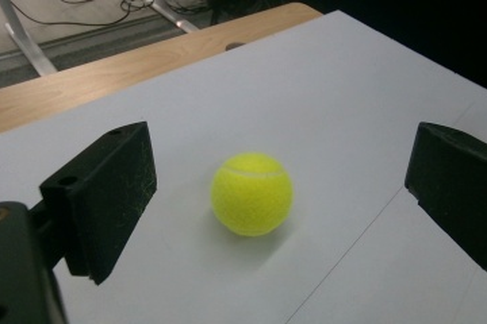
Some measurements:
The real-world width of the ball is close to 6cm.
